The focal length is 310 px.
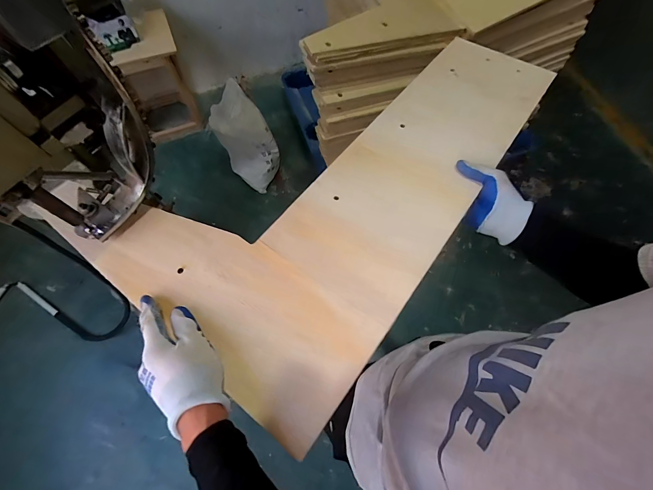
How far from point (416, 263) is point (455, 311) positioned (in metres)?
1.186

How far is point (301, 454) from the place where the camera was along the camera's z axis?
32.5cm

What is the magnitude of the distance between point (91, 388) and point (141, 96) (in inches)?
56.86

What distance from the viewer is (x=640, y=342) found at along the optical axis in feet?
0.669

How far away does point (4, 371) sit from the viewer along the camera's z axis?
135.8cm

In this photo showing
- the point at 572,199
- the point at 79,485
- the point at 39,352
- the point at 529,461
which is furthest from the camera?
the point at 572,199

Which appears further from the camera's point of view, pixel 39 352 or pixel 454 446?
pixel 39 352

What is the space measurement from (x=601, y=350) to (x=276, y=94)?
2.181 m

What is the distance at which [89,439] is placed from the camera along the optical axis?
1.247m

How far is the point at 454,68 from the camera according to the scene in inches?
24.46

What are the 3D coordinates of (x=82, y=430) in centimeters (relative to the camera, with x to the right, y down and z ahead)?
(-100.2, 76.0, 125.8)

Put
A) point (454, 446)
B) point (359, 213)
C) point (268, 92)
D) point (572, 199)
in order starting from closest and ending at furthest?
point (454, 446) < point (359, 213) < point (572, 199) < point (268, 92)

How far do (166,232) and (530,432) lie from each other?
18.74 inches

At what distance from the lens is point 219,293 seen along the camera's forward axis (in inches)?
16.21

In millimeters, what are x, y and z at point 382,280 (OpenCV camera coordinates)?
(76, 49, 421)

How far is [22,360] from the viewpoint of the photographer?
1372 millimetres

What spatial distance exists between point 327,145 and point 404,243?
2.683 feet

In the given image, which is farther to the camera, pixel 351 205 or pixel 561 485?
pixel 351 205

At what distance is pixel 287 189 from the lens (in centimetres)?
168.7

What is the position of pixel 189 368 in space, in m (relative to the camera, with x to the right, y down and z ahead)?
(-0.148, 0.133, 0.332)

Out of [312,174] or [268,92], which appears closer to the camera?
[312,174]

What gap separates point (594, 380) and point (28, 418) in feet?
6.197

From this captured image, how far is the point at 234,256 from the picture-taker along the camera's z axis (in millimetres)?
435
